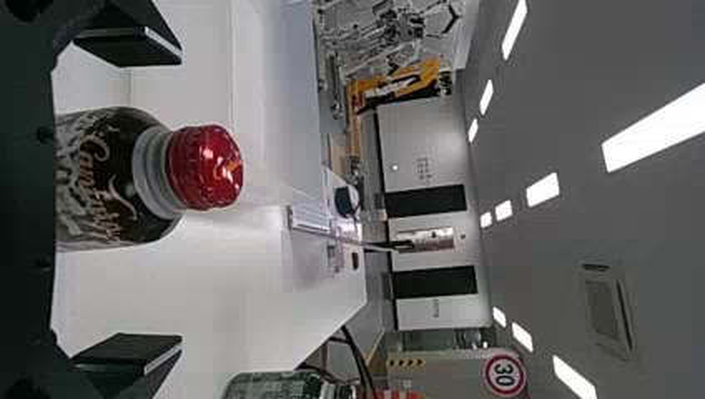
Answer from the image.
Q1. Distance from camera to the surface at (64, 205): does it exceed 7 in?
A1. no

Q2. How far is the surface at (64, 205) away from the surface at (67, 330)?
A2. about 5 in

Q3. How far does the camera sit from the surface at (67, 330)?
A3. about 9 in

